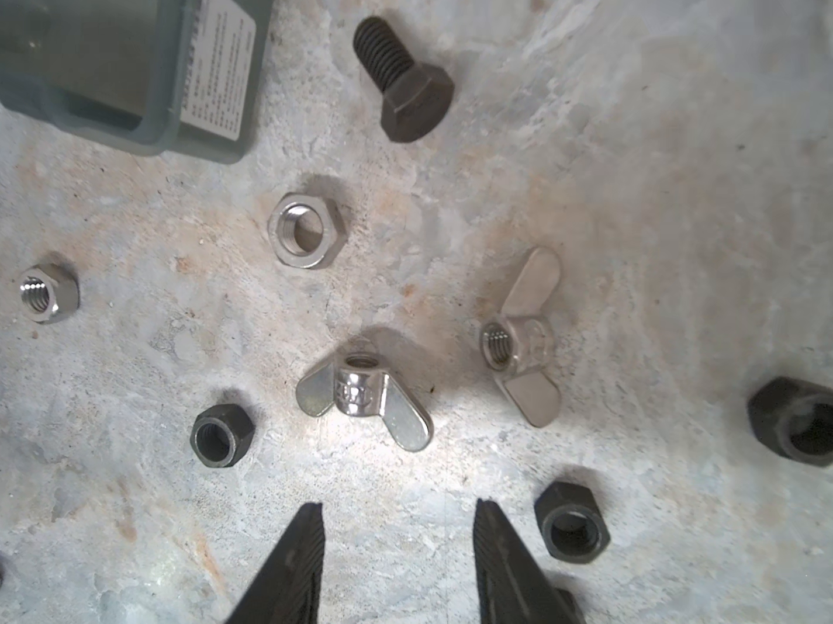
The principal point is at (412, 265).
Find x, y, z, in centimetres, such that the black screw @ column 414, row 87 is at the fingertip point plus (x, y, z) along the camera axes x forward, y left, z up. Answer: 1.8, -0.6, 10.7
